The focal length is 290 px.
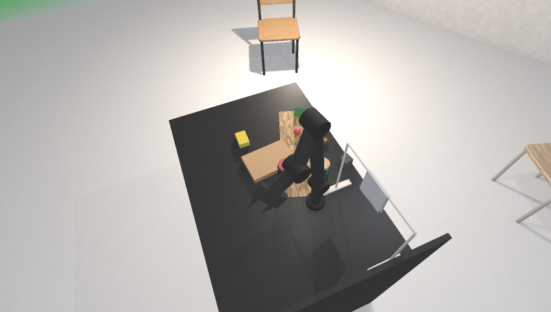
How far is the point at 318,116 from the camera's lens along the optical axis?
869 mm

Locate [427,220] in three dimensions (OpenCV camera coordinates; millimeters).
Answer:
(1207, 507, 2316)

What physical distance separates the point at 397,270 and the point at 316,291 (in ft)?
1.057

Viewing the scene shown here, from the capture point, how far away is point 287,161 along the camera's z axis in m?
0.946

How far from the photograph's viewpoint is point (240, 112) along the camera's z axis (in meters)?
1.768

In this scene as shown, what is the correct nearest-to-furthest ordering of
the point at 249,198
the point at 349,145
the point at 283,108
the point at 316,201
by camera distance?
the point at 349,145 < the point at 316,201 < the point at 249,198 < the point at 283,108

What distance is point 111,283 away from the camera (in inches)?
83.13

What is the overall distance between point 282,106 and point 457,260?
169.4 cm

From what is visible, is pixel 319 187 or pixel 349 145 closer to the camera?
pixel 349 145

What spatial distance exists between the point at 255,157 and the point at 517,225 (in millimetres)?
2183

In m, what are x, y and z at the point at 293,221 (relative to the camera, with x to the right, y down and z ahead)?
(0.082, 0.301, 1.347)

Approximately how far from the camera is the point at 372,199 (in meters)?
1.104

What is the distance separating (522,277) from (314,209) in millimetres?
1795

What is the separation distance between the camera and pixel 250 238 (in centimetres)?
130.7

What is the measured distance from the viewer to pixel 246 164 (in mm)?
1505

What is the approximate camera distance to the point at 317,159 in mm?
1030

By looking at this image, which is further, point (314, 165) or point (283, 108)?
point (283, 108)
